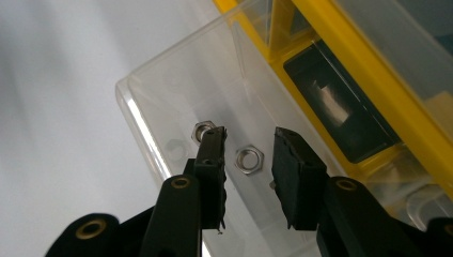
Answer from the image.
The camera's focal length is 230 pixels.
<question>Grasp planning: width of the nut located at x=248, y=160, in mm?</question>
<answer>23 mm</answer>
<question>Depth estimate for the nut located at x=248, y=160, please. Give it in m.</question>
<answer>0.206 m</answer>
